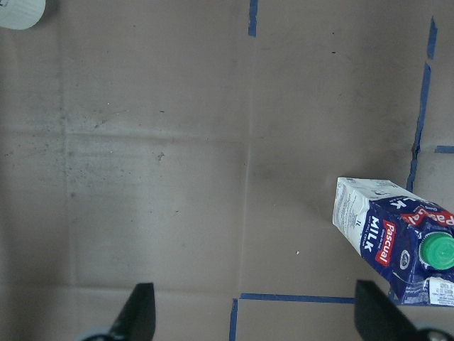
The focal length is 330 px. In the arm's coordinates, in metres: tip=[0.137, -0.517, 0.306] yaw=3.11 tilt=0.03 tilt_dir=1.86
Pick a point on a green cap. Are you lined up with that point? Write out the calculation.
Green cap: at (437, 245)
Spot straight below the gripper: (236, 184)
Error right in the picture ≈ 0.166 m
Error up in the picture ≈ -0.024 m
Picture right, in the arm's axes = (cos(yaw), sin(yaw)) = (cos(3.11), sin(3.11)) = (-1.000, 0.032)
Picture up, in the arm's axes = (-sin(yaw), cos(yaw)) = (-0.032, -1.000)
Move = error right · picture right + error up · picture up = 0.166 · (-1.000, 0.032) + (-0.024) · (-0.032, -1.000) = (-0.165, 0.029) m
Goal = tip + move = (0.137, -0.517) + (-0.165, 0.029) = (-0.028, -0.488) m
Length of the move = √((-0.165)² + 0.029²) = 0.168 m
Lined up (within 0.02 m)? 0.168 ≥ 0.02, so no
